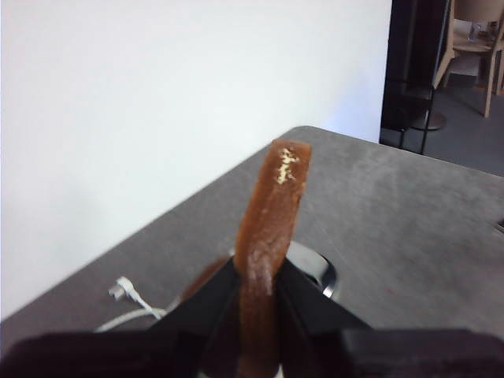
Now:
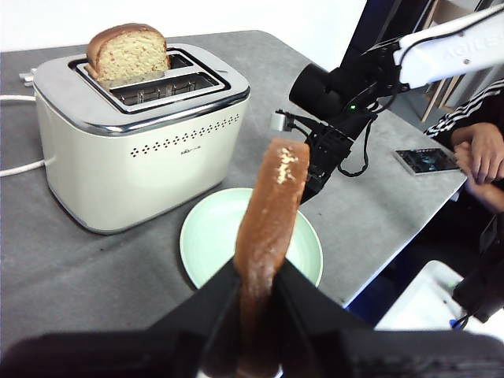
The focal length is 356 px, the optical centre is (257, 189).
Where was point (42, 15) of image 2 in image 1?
[112, 218]
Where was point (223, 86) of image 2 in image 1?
hidden
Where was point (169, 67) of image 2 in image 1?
hidden
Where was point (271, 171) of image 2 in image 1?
moved
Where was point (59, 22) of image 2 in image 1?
[127, 216]
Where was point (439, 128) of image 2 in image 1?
out of view
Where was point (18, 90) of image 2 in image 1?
[114, 307]
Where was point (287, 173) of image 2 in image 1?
moved
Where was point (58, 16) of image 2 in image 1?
[126, 213]
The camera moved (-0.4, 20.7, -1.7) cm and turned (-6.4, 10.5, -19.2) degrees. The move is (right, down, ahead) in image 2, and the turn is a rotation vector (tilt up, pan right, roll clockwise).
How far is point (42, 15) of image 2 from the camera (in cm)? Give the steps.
Same point in image 1: (112, 218)
Lens distortion: small
Corrected for the turn = (112, 218) rotated by (6.4, -10.5, 19.2) degrees = (34, 114)
Parallax in y = 114 - 15 = 99 px
Pixels from centre = 114 - 189 = -75 px
Depth = (focal length * move down - pixels from centre * move ahead) / parallax = (356 * 20.7 - (-75) * (-1.7)) / 99 = (7369.2 - 127.5) / 99 = 7241.7 / 99 = 73.1 cm
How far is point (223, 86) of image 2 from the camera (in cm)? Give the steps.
Same point in image 1: hidden, so can't triangulate
Depth by eye: about 46.7 cm
